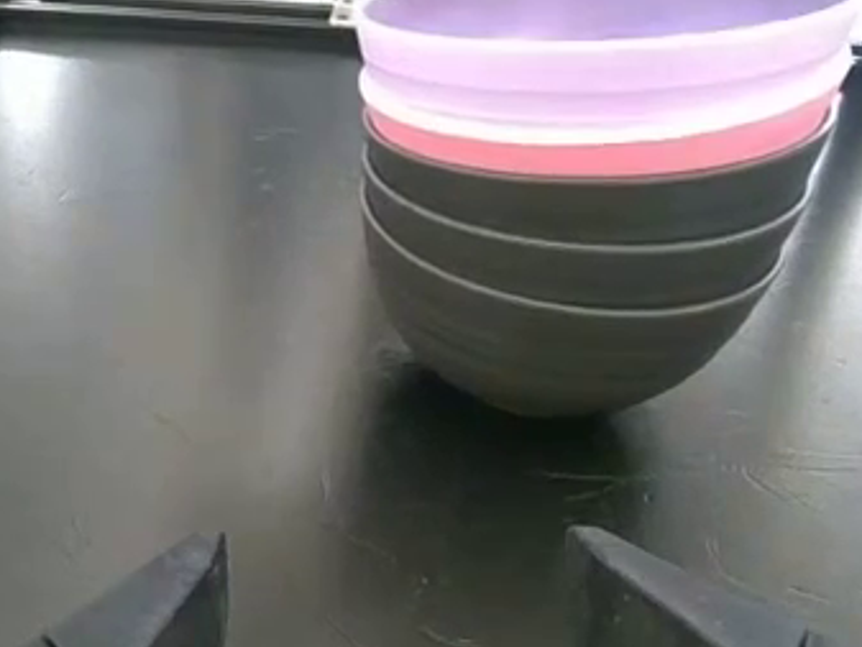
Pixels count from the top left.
**Question:** Looking at this frame, should the TCP go left to align with the pink bowl @ (717,149)?
**Answer:** No.

**Question:** What is the depth gap between the gripper fingertips and the pink bowl @ (717,149), along the approach direction only? Answer in centimeters. Reply in plain English.
**Answer:** 14.4 centimetres ahead.

